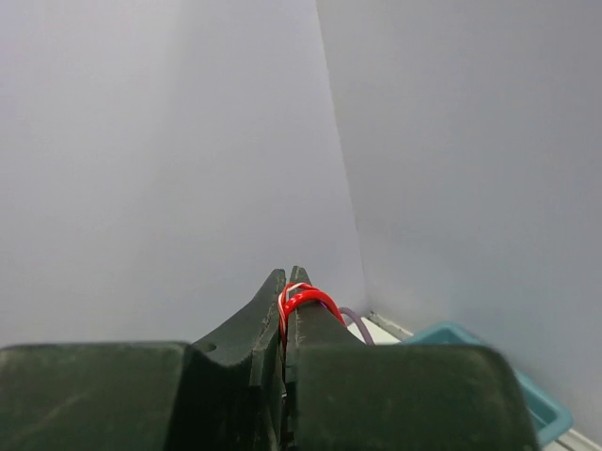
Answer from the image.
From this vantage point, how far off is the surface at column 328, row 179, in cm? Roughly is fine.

Roughly 86 cm from the viewpoint.

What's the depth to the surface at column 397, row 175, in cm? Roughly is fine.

It's 75 cm away.

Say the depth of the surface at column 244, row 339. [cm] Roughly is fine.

Approximately 8 cm.

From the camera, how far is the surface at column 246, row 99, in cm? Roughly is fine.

Somewhere near 70 cm.

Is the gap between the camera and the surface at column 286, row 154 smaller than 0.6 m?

No.

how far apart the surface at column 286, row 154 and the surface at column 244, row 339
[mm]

Roughly 724 mm.

